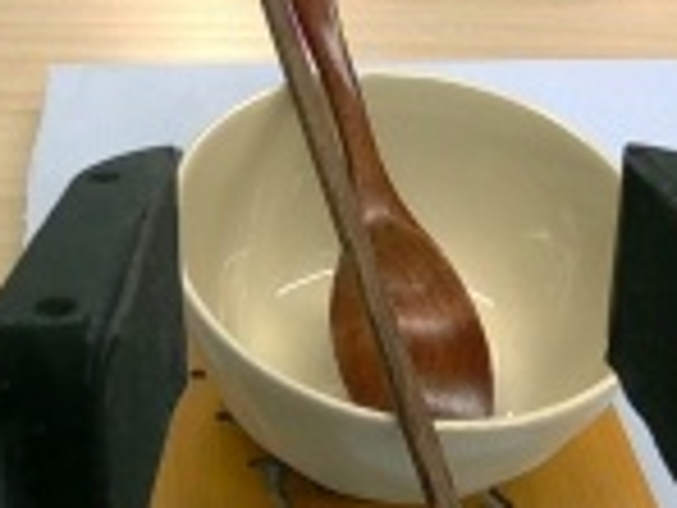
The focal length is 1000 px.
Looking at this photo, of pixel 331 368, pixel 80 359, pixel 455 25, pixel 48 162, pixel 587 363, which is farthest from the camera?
pixel 455 25

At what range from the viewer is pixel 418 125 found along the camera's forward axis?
28.8cm

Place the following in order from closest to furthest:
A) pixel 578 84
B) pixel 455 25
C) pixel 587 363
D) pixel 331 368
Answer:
pixel 587 363, pixel 331 368, pixel 578 84, pixel 455 25

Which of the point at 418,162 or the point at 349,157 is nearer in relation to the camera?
the point at 349,157

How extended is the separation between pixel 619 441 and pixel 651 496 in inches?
0.66

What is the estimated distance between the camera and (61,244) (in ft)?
0.270

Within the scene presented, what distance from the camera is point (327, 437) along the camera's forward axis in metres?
0.212

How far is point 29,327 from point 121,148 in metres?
0.294

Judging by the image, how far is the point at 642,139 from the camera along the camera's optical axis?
1.273 feet

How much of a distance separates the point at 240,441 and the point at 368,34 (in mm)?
242

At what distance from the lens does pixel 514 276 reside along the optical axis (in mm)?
292

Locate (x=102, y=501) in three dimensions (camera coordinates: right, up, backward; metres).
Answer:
(-0.018, -0.018, -0.075)

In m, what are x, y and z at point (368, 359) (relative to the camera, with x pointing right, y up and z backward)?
(0.007, -0.026, -0.255)

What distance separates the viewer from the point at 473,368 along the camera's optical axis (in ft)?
0.838

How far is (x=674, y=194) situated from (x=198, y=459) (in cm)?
19.9

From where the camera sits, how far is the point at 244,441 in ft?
0.900

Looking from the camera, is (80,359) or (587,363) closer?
(80,359)

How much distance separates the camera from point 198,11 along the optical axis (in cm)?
45.8

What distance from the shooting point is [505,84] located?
405mm

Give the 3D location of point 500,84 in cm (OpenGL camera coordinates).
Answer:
(6.7, 7.0, -40.5)

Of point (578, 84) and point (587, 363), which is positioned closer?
point (587, 363)

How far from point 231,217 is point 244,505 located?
7.5 centimetres
